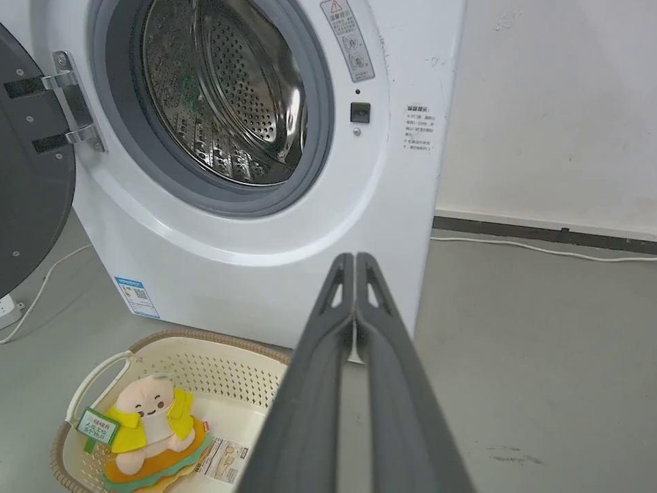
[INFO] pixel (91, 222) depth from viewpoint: 23.8 inches
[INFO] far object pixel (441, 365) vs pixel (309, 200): pixel (441, 365)
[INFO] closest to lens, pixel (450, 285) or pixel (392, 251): pixel (392, 251)
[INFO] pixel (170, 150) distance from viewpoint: 21.8 inches
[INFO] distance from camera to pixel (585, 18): 24.6 inches
